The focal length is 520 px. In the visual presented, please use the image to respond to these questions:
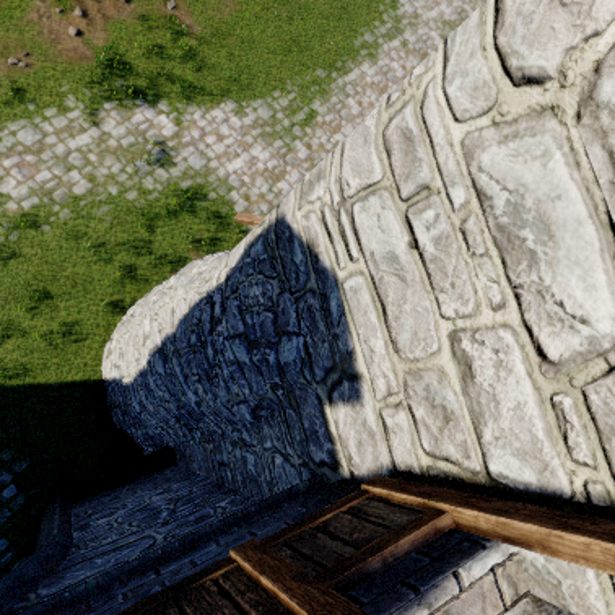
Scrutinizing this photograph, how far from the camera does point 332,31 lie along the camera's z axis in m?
16.9

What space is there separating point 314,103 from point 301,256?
13064mm

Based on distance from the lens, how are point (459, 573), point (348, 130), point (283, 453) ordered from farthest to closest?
point (348, 130), point (283, 453), point (459, 573)

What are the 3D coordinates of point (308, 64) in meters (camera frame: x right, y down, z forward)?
(0.05, -8.03, 16.26)

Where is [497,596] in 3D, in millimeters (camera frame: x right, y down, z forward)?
(1018, 1497, 2883)

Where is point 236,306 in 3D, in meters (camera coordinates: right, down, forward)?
(-0.75, -0.05, 5.89)

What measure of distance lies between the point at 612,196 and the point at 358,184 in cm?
185

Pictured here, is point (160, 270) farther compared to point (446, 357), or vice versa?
point (160, 270)

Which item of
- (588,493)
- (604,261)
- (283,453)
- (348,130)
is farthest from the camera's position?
(348,130)

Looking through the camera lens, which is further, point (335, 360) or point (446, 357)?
point (335, 360)

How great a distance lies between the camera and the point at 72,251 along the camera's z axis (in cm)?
1280

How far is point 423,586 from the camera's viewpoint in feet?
9.13

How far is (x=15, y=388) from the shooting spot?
12014 millimetres

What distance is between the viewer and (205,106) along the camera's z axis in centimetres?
1465

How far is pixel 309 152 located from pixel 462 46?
45.2 ft

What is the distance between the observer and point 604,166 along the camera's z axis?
6.25 feet

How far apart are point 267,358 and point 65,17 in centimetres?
1291

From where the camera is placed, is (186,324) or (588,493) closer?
(588,493)

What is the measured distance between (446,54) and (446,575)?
273cm

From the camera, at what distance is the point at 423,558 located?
3.06 metres

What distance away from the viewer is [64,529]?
8.91m

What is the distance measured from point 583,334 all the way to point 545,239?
0.44 m

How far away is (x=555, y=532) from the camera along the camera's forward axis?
87.3 inches
